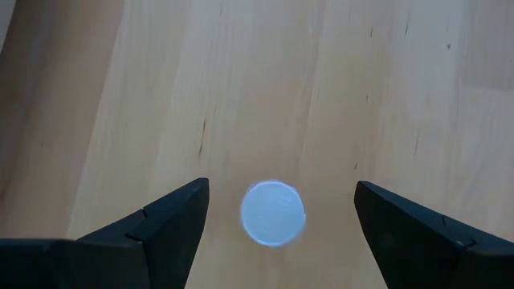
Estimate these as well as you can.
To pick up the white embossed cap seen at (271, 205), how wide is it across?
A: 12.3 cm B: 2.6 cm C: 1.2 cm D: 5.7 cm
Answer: B
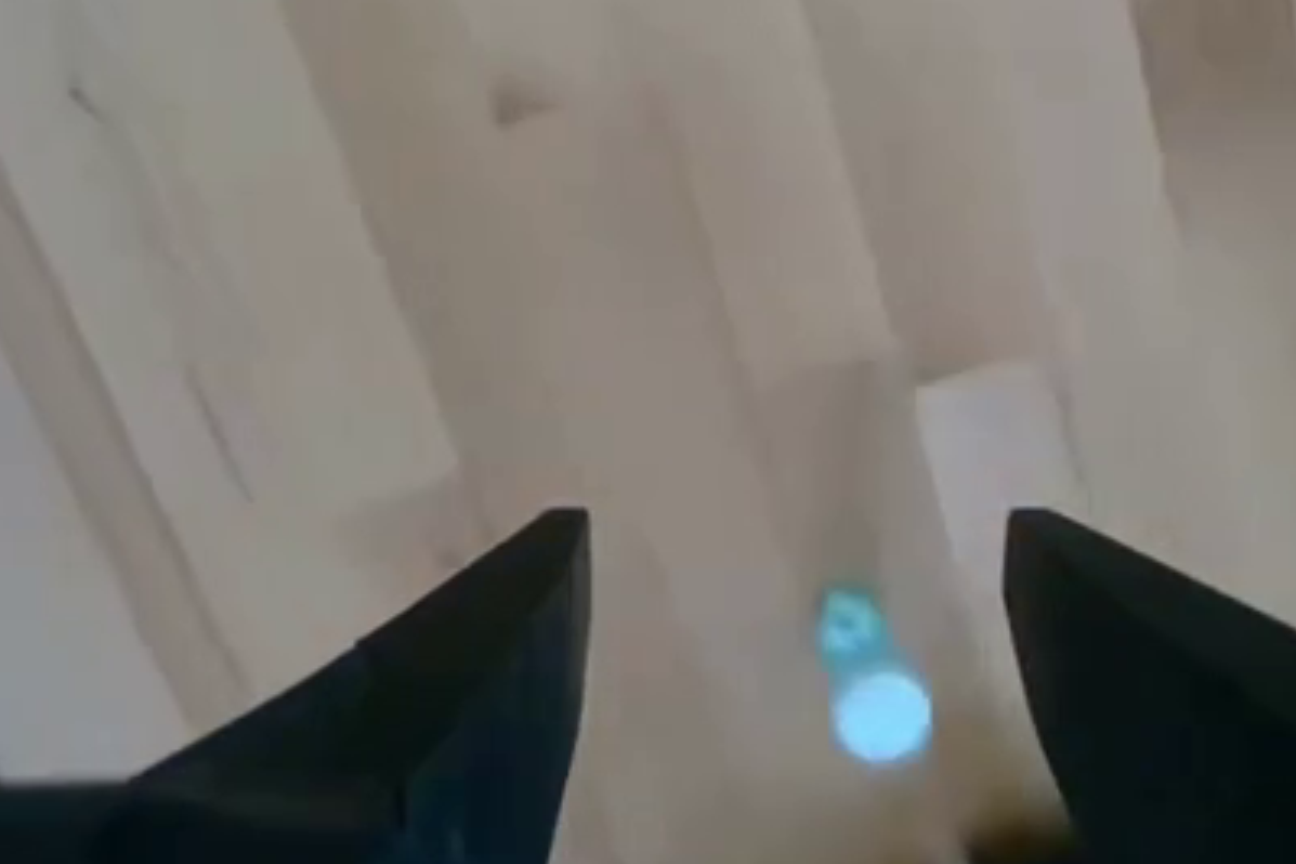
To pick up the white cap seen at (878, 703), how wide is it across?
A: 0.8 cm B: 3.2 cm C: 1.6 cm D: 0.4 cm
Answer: B
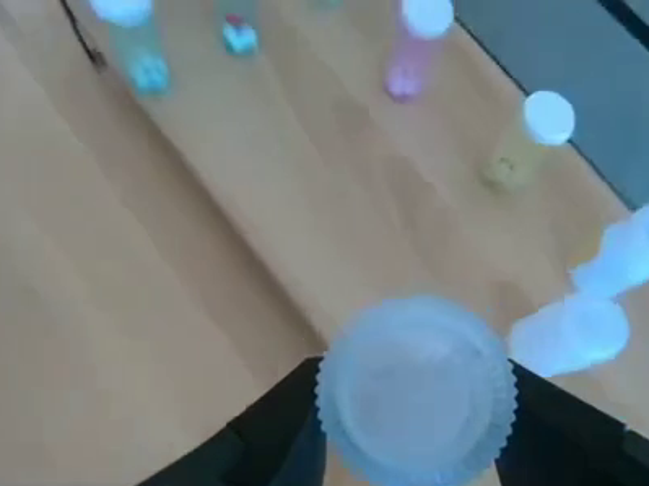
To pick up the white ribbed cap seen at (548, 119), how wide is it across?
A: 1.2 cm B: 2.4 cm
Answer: B
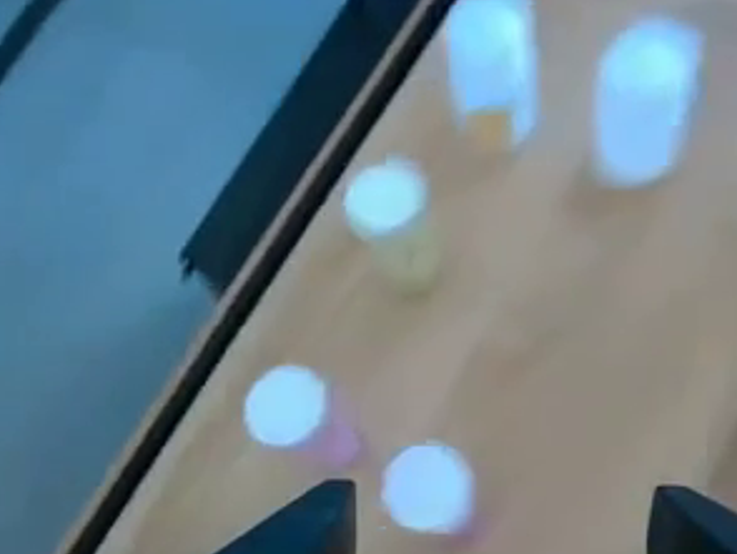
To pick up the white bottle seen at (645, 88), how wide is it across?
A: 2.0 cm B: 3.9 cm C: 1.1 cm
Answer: B
